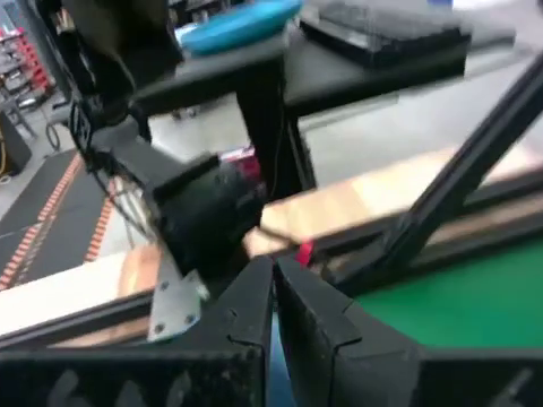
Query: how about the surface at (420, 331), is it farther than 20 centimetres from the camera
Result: Yep.
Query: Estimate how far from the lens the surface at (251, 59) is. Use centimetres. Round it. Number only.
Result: 59
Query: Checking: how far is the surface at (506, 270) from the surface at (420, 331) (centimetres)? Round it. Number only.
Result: 9
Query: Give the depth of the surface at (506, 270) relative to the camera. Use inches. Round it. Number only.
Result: 13
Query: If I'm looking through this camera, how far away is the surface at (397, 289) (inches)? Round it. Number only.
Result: 13
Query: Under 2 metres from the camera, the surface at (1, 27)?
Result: Nope.
